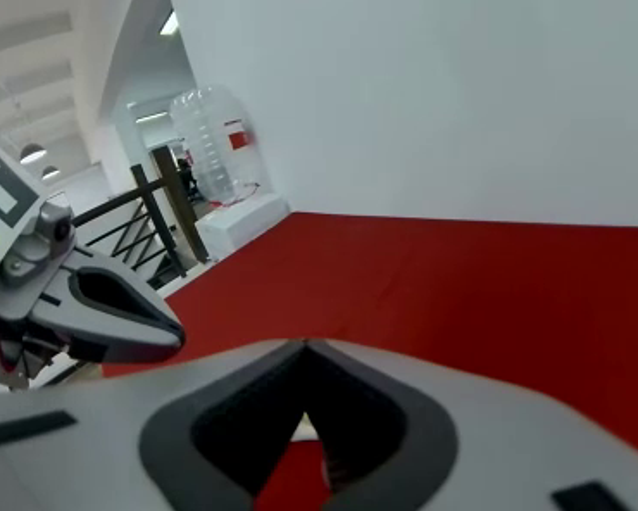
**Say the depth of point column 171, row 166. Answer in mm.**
2059 millimeters

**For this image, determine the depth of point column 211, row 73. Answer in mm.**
912 millimeters

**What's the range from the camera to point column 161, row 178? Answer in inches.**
80.7 inches

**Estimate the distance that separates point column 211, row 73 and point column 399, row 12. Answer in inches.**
33.9 inches

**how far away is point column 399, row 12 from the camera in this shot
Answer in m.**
0.434 meters

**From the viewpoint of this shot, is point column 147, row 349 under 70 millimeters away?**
nope

